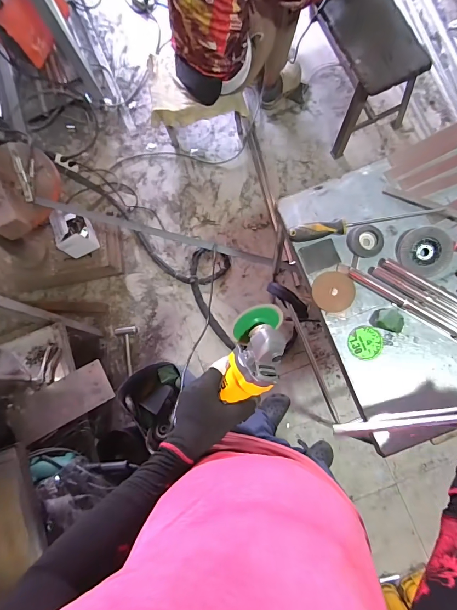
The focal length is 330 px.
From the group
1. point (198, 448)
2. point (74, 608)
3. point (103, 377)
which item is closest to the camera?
point (74, 608)

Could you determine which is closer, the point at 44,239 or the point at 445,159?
the point at 445,159

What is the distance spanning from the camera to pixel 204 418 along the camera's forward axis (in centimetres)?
51.1

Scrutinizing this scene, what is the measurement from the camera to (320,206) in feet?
2.38

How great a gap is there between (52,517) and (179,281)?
107.1 centimetres

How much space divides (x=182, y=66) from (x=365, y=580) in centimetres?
178.9

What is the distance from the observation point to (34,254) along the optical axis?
1.68 meters

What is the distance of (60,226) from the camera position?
5.001 ft

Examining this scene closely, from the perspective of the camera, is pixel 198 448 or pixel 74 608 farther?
pixel 198 448

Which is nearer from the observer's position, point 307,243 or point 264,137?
point 307,243

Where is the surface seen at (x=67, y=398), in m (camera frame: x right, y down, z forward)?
(-0.555, 0.332, 1.177)

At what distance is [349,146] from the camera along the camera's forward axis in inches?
69.07

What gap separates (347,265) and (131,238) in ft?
4.45

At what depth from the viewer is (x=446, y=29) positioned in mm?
1812

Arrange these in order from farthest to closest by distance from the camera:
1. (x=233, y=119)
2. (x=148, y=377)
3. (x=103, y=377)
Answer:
(x=233, y=119)
(x=148, y=377)
(x=103, y=377)

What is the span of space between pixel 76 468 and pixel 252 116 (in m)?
1.79

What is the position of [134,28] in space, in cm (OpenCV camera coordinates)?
(-52.3, -155.4, 213.4)

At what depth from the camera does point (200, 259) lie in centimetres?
167.5

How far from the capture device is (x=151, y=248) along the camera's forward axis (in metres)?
1.76

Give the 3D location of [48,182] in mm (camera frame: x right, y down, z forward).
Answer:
(-625, -416, 1274)

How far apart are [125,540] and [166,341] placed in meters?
1.22

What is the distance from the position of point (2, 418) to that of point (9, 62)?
1.72m

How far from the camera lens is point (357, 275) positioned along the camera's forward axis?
2.151ft
